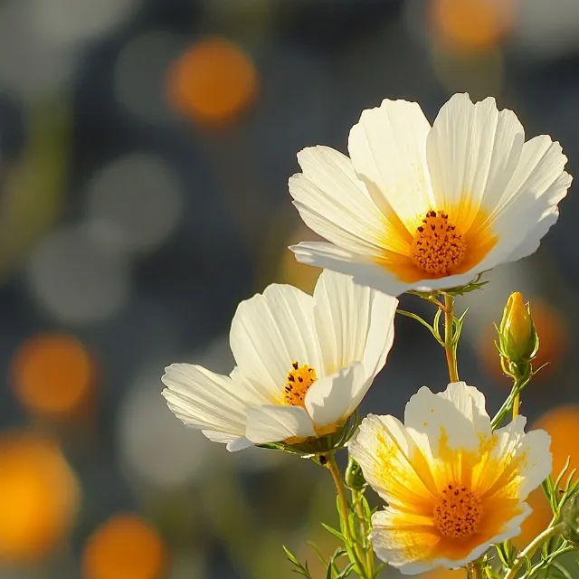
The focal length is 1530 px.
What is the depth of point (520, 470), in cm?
34.7
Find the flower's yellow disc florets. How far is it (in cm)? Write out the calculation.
Location: (438, 245)
Endpoints: (432, 211), (441, 275)
Size in the image = √((441 - 432)² + (275 - 211)²) = 65 px
Actual size ≈ 1.6 cm
Depth = focal length · actual size / size in the image = 1530 · 1.6 / 65 = 37.7 cm
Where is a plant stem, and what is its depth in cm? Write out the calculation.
Location: (346, 518)
Endpoints: (329, 452), (362, 578)
Size in the image = √((362 - 329)² + (578 - 452)²) = 130 px
Actual size ≈ 3.2 cm
Depth = focal length · actual size / size in the image = 1530 · 3.2 / 130 = 37.7 cm
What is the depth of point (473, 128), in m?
0.378
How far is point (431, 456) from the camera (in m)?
0.362
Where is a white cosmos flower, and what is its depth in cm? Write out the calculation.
Location: (428, 194)
Endpoints: (303, 216), (566, 173)
Size in the image = √((566 - 303)² + (216 - 173)²) = 266 px
Actual size ≈ 6.6 cm
Depth = focal length · actual size / size in the image = 1530 · 6.6 / 266 = 38.0 cm
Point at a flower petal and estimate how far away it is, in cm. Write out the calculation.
Location: (471, 156)
Endpoints: (459, 226), (484, 99)
Size in the image = √((484 - 459)² + (226 - 99)²) = 129 px
Actual size ≈ 3.2 cm
Depth = focal length · actual size / size in the image = 1530 · 3.2 / 129 = 38.0 cm
